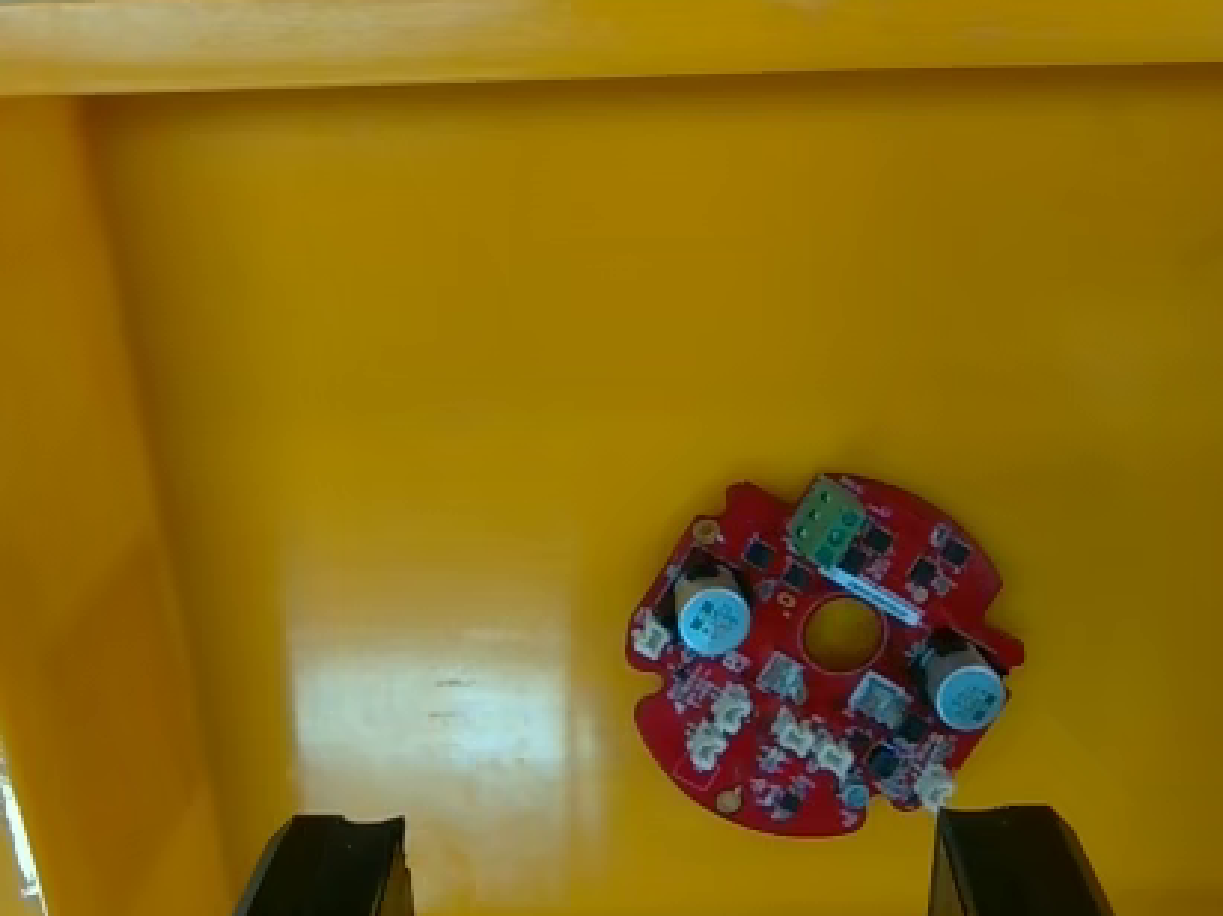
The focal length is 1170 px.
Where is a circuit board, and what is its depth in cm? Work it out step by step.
Pixel: (766, 730)
Endpoints: (728, 816), (912, 493)
Size in the image = sqrt((912 - 728)**2 + (816 - 493)**2) = 372 px
Physical size ~ 9.0 cm
Distance = focal length * physical size / size in the image = 1170 * 9.0 / 372 = 28.3 cm
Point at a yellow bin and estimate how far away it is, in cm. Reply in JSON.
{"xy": [474, 4], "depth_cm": 17.6}
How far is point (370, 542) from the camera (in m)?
0.275
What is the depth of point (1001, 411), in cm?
26.8
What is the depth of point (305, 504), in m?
0.271
